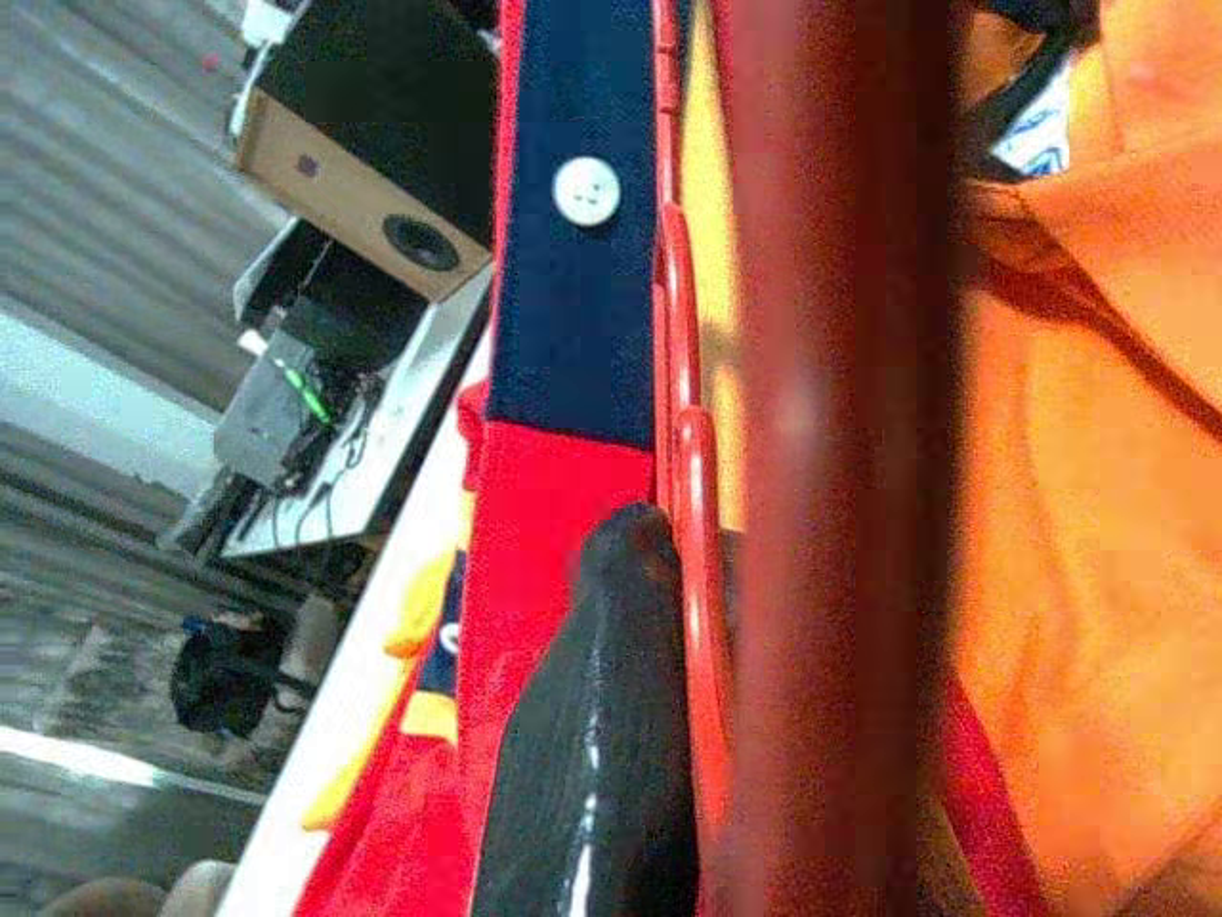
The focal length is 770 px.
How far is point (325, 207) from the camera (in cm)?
111.0
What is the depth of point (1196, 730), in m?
0.123
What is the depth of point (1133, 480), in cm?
14.4
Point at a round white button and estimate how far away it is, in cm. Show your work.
Pixel: (575, 180)
Edge pixels: (552, 191), (619, 191)
Span in pixels = 619 - 552 = 67 px
Real span: about 1.1 cm
Distance = focal length * real span / span in pixels = 770 * 1.1 / 67 = 12.6 cm
